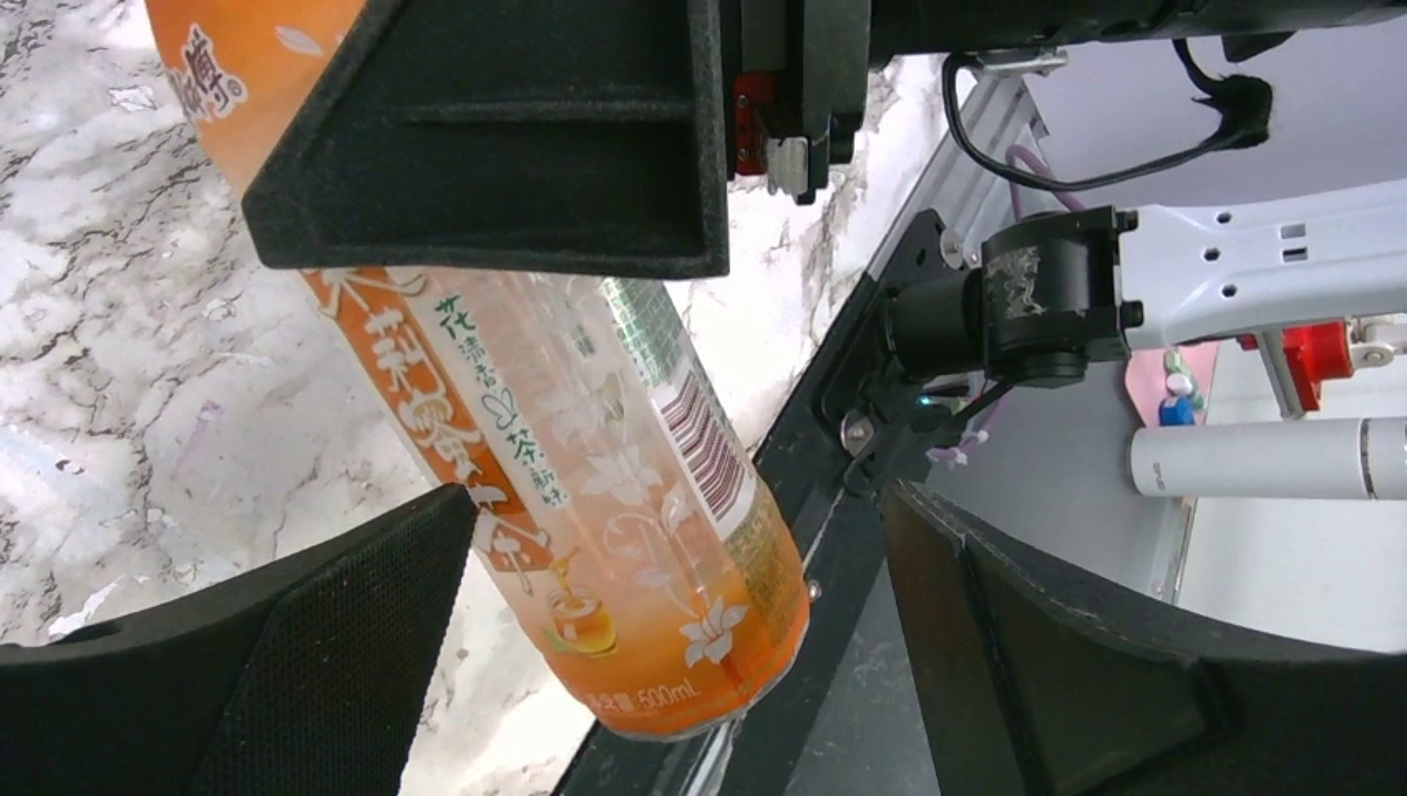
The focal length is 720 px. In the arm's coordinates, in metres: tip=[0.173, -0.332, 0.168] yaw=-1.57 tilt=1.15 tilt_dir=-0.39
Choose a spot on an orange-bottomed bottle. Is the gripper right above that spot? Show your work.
Orange-bottomed bottle: at (535, 372)
Spot straight below the gripper: (675, 496)
Error right in the image ≈ -0.032 m
Error up in the image ≈ 0.022 m
Image right, in the arm's axes = (cos(yaw), sin(yaw)) = (cos(-1.57), sin(-1.57)) = (0.001, -1.000)
Image up, in the arm's axes = (-sin(yaw), cos(yaw)) = (1.000, 0.001)
Move = error right · image right + error up · image up = -0.032 · (0.001, -1.000) + 0.022 · (1.000, 0.001) = (0.022, 0.032) m
Goal = tip + move = (0.173, -0.332) + (0.022, 0.032) = (0.195, -0.300) m
Length of the move = √(0.022² + 0.032²) = 0.039 m
Lined up (within 0.02 m)? 0.039 ≥ 0.02, so no
